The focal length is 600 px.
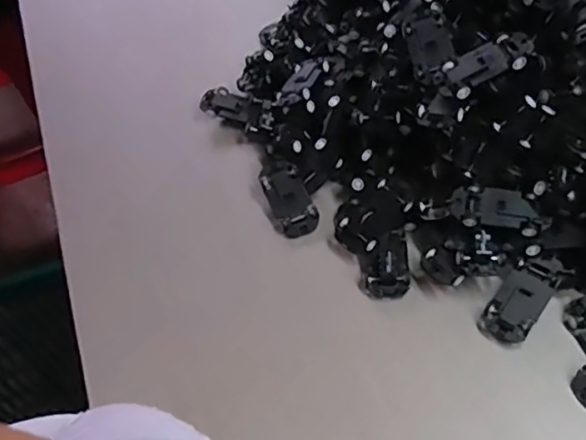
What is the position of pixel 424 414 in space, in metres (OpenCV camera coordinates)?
(0.079, 0.117, 0.351)

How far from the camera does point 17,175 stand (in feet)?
4.75

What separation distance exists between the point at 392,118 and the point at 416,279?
11.9 cm

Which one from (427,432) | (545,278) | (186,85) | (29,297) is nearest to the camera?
(427,432)

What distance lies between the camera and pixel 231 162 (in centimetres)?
50.1

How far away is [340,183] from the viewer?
47.1 centimetres

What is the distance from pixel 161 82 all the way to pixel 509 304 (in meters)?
0.37

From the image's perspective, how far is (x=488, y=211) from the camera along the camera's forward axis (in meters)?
0.40

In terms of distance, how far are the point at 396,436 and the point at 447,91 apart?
0.22 meters

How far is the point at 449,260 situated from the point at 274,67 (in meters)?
0.24

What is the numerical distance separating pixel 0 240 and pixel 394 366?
143.6cm

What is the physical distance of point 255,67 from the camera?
21.18 inches

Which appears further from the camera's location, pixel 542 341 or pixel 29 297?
pixel 29 297

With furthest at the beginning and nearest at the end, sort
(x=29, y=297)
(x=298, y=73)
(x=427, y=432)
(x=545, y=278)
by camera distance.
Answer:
(x=29, y=297) > (x=298, y=73) > (x=545, y=278) > (x=427, y=432)

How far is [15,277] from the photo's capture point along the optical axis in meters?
0.88

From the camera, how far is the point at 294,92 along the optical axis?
491 millimetres

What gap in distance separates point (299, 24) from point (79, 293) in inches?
12.08

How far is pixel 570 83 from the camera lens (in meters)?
0.39

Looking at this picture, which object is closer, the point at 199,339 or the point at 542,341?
the point at 542,341

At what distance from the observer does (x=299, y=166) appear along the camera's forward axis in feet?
1.53

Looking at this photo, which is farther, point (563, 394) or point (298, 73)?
point (298, 73)

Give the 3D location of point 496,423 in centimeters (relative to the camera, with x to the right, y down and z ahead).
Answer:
(12.1, 12.0, 34.4)

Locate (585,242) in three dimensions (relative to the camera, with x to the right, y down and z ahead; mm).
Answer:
(190, 14, 381)
